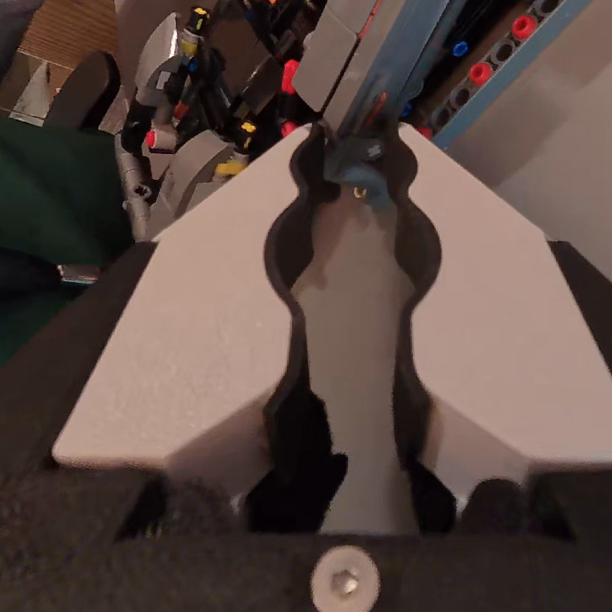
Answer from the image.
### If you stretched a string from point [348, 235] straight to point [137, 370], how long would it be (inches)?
4.7 inches

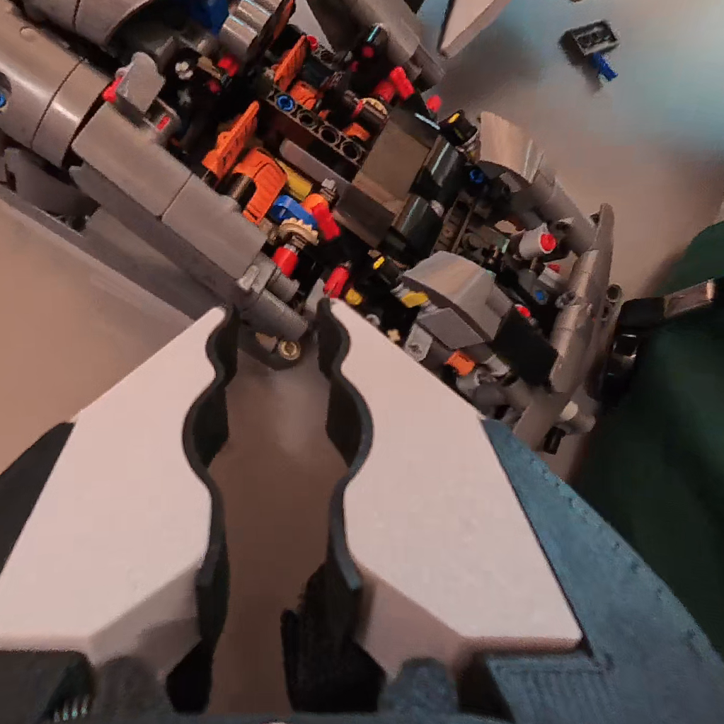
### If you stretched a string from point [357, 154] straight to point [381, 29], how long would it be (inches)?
1.6 inches

